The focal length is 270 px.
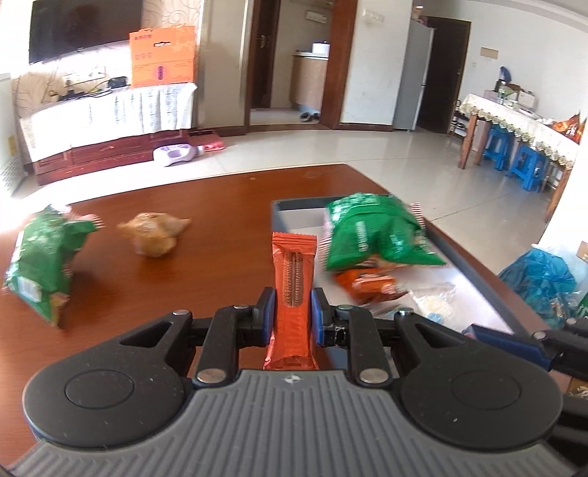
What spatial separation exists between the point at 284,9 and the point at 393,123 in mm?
2093

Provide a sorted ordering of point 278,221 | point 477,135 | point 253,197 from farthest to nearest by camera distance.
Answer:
point 477,135, point 253,197, point 278,221

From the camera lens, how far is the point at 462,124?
3.57 meters

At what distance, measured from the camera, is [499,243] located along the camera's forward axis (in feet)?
4.15

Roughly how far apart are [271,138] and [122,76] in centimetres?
133.4

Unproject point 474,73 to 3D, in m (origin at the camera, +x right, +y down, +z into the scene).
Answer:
(2.893, -2.522, 3.171)

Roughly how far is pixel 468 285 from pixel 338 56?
109.13 inches

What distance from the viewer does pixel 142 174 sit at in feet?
4.74

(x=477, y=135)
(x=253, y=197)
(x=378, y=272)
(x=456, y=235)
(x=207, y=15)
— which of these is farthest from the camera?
(x=477, y=135)

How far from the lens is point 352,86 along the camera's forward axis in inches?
100.01

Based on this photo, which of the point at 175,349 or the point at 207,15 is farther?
the point at 207,15

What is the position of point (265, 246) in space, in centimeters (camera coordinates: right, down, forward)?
(-3.4, 1.8, 31.6)

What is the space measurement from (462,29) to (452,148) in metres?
2.36

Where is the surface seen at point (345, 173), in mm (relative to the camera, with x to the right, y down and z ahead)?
(98, -110, 520)

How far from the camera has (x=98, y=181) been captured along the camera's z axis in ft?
4.41

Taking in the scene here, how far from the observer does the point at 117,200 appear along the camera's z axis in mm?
363

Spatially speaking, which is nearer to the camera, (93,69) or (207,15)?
(93,69)

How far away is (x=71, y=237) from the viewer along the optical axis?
0.20 meters

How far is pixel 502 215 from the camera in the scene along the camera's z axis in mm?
1576

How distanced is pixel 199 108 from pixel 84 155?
971mm

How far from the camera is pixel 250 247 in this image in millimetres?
311

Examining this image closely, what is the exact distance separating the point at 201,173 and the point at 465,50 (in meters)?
4.47
